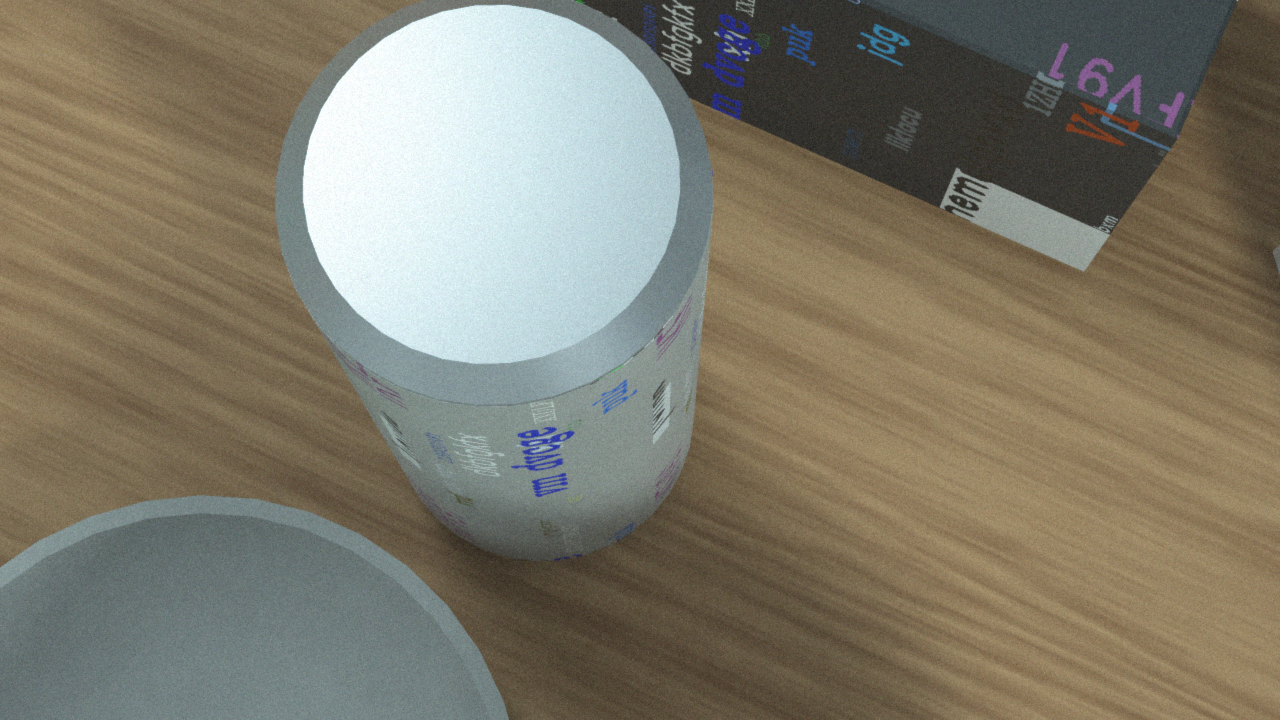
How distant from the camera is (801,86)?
370 mm

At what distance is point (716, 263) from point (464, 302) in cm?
14.5

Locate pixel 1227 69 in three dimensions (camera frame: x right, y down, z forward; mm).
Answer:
(110, -54, 402)

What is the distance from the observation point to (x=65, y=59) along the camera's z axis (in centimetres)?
40.3

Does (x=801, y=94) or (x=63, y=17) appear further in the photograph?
(x=63, y=17)

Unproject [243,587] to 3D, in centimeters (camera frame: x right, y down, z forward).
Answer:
(-6.8, 3.9, 36.9)

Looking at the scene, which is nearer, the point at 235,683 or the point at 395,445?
the point at 395,445

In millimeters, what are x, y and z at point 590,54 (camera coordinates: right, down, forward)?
(-6, -37, 260)

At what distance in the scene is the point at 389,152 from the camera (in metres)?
0.257

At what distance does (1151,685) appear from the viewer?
375 mm

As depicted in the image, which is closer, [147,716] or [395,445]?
[395,445]

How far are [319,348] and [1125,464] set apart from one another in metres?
0.146

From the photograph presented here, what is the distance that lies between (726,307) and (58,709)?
5.37 inches

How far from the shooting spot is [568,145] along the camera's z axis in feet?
0.845

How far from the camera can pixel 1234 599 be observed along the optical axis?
37.8 centimetres

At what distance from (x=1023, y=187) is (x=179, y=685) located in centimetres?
16.8

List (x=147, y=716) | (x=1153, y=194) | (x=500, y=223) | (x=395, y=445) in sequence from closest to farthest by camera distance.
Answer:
(x=500, y=223)
(x=395, y=445)
(x=147, y=716)
(x=1153, y=194)

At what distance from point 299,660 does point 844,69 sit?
13.7 centimetres

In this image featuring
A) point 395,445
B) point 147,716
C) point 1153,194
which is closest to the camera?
point 395,445

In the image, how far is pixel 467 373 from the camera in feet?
0.827

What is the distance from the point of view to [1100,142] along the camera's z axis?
33.6 cm

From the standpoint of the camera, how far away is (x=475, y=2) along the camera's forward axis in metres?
0.263

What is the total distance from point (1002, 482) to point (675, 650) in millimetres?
66
